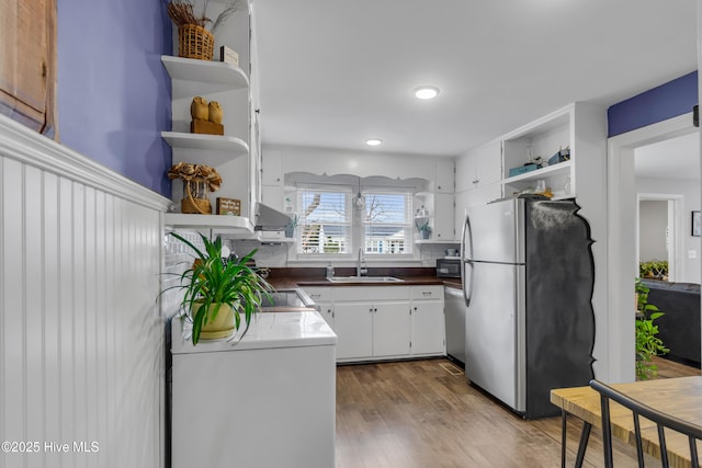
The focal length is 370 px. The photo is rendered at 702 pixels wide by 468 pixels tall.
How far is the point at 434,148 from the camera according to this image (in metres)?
4.13

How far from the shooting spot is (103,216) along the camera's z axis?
2.86ft

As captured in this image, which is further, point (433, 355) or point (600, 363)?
point (433, 355)

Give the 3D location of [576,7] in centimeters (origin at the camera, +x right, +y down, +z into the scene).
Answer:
(102, -103, 168)

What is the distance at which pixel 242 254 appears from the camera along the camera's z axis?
4086 mm

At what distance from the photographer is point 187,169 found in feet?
4.65

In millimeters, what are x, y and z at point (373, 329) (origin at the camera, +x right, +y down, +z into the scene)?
(232, 986, 3822)

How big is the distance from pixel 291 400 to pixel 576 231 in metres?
2.43

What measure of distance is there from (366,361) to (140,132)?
10.5ft

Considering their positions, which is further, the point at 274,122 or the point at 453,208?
the point at 453,208

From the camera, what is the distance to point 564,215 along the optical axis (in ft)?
9.07

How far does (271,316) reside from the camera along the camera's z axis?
1978 millimetres

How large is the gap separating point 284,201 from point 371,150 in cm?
115

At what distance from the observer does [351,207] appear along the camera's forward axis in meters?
4.52

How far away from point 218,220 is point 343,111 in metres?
1.88

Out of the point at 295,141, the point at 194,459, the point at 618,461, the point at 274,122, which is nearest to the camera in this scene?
the point at 194,459

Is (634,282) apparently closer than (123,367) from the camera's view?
No

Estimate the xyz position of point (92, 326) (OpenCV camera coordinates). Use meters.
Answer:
(-0.56, 0.20, 0.81)

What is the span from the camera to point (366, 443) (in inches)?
90.7

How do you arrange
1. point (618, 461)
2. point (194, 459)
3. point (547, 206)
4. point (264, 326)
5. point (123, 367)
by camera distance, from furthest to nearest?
point (547, 206), point (618, 461), point (264, 326), point (194, 459), point (123, 367)

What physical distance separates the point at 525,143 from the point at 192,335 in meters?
3.42

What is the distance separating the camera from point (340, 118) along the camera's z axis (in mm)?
3215

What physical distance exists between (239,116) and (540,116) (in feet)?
8.54
